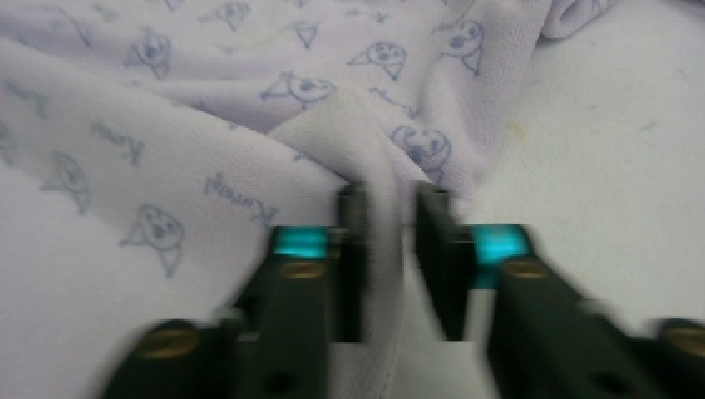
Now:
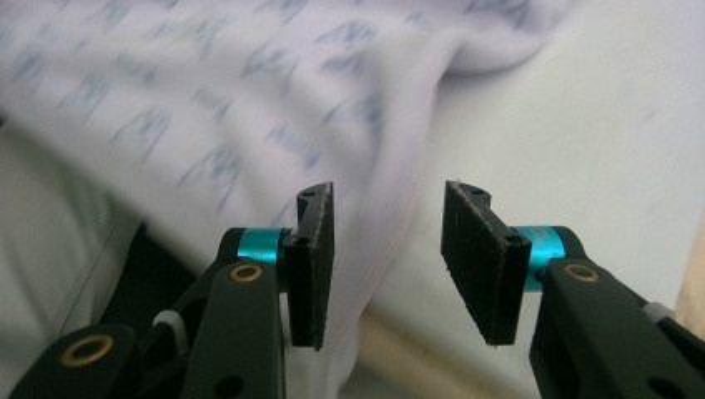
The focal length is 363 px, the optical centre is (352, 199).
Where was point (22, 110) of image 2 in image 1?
out of view
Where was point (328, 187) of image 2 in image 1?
moved
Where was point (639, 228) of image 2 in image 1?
out of view
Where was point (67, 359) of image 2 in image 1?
on the gripper
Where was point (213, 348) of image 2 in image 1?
on the gripper
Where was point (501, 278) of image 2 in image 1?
on the gripper
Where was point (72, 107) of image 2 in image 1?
out of view
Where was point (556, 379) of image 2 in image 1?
on the gripper
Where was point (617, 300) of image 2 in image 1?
on the gripper
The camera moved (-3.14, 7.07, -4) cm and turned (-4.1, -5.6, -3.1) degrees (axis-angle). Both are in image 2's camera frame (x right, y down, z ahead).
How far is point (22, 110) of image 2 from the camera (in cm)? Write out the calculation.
Same point in image 1: out of view, so can't triangulate
Depth by eye ≈ 18.6 cm
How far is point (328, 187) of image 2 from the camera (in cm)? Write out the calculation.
Same point in image 1: it moved, so can't triangulate
Depth by eye ≈ 9.9 cm
